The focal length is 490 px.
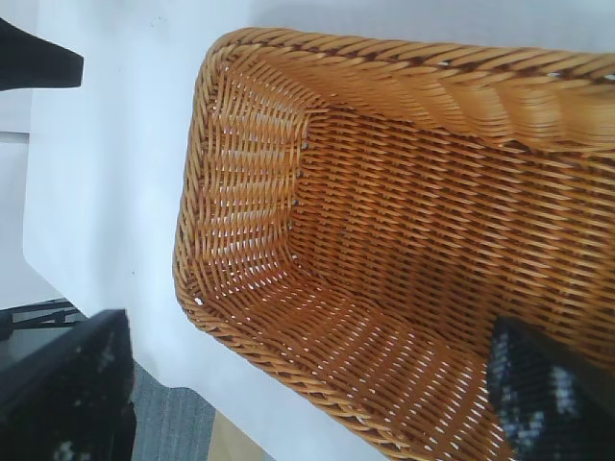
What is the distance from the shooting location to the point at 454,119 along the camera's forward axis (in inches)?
10.45

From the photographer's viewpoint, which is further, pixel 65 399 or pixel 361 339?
pixel 361 339

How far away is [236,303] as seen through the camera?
1.059ft

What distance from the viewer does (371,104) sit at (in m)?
0.298

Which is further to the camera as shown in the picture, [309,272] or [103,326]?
[309,272]

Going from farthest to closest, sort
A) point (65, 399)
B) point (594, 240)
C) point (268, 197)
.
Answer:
point (268, 197) > point (594, 240) > point (65, 399)

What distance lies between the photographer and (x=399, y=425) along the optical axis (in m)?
0.239

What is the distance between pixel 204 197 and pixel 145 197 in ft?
0.676

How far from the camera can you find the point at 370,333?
30.8cm

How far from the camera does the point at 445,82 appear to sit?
8.59 inches

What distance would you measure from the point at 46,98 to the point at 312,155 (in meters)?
0.414

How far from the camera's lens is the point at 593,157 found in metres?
0.249

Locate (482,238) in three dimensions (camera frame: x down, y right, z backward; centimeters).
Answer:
(1.1, 9.8, -28.3)

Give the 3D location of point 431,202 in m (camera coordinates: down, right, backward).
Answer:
(-0.011, 0.074, -0.301)

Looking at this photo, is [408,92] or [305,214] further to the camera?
[305,214]

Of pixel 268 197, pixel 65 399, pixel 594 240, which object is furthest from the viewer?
pixel 268 197

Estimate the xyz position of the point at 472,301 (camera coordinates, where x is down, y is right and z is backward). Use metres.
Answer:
(0.047, 0.094, -0.289)

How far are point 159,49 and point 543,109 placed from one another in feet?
1.188

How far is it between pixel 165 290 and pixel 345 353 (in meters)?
0.249

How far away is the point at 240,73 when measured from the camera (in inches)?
11.33

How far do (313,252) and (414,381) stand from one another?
12.1 centimetres

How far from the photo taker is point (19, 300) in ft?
2.444

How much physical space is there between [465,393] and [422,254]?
8.3 cm
